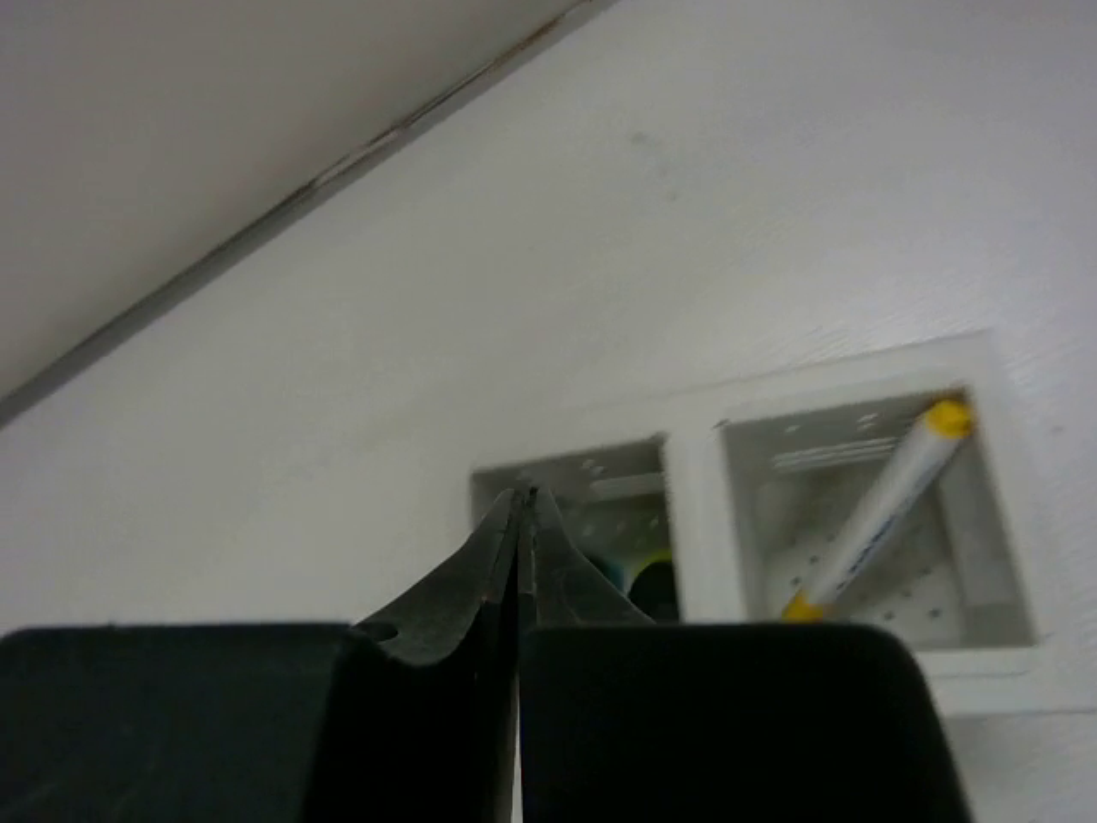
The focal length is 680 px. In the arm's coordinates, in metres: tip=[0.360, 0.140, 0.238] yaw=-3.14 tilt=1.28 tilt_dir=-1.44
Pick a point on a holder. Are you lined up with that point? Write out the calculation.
Holder: at (695, 498)
Going straight down, the gripper lands at: (719, 602)
Error right in the picture ≈ 0.019 m (as if seen from straight overhead; perspective puts the point's pixel left of the landing spot)
Error up in the picture ≈ 0.020 m
Picture right, in the arm's axes = (cos(yaw), sin(yaw)) = (cos(-3.14), sin(-3.14)) = (-1.000, -0.002)
Picture up, in the arm's axes = (-sin(yaw), cos(yaw)) = (0.002, -1.000)
Move = error right × picture right + error up × picture up = 0.019 × (-1.000, -0.002) + 0.020 × (0.002, -1.000) = (-0.019, -0.020) m
Goal = tip + move = (0.360, 0.140) + (-0.019, -0.020) = (0.341, 0.120) m
Length of the move = √((-0.019)² + (-0.020)²) = 0.028 m
Lined up (within 0.02 m)? 0.028 ≥ 0.02, so no
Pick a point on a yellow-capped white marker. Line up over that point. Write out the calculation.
Yellow-capped white marker: at (878, 511)
Going straight down, the gripper lands at: (719, 602)
Error right in the picture ≈ 0.074 m
Error up in the picture ≈ 0.017 m
Picture right, in the arm's axes = (cos(yaw), sin(yaw)) = (cos(-3.14), sin(-3.14)) = (-1.000, -0.002)
Picture up, in the arm's axes = (-sin(yaw), cos(yaw)) = (0.002, -1.000)
Move = error right × picture right + error up × picture up = 0.074 × (-1.000, -0.002) + 0.017 × (0.002, -1.000) = (-0.074, -0.017) m
Goal = tip + move = (0.360, 0.140) + (-0.074, -0.017) = (0.286, 0.123) m
Length of the move = √((-0.074)² + (-0.017)²) = 0.076 m
Lined up before moving (within 0.02 m)? 0.076 ≥ 0.02, so no
